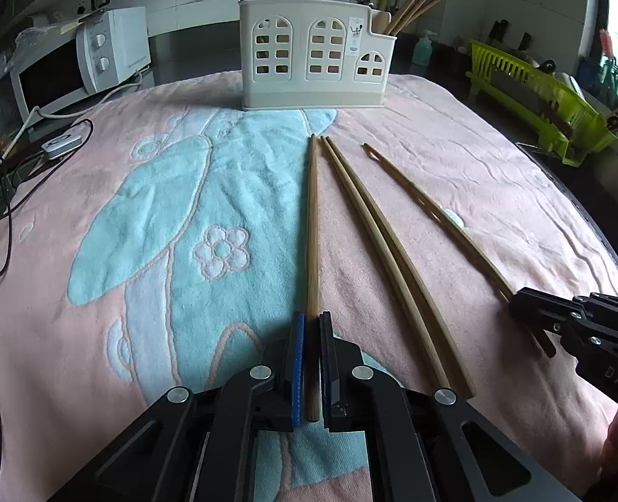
How far is the point at <415, 198> to the point at <138, 182> in meters? Just the number.
Answer:
0.236
Which is farther from the spot the photo was taken from, the point at <407, 84> or the point at <187, 155>?
Answer:
point at <407, 84>
Check whether the distance from the camera to the point at <540, 271> exceeds 0.12 meters. True or false?
Answer:
True.
Can you tell me which is farther away, the point at <298, 273> or the point at <415, 198>?
Answer:
point at <415, 198>
From this vantage point, how far off is the point at <482, 121> in meters? Just the number.
Answer:
0.366
What's the as-the-crow-flies distance from the point at <540, 271> to the point at <482, 121> in meters? Just the number.
Answer:
0.345
What distance is the point at <138, 182> from the camera at in meters? Just the number.
Answer:
0.196
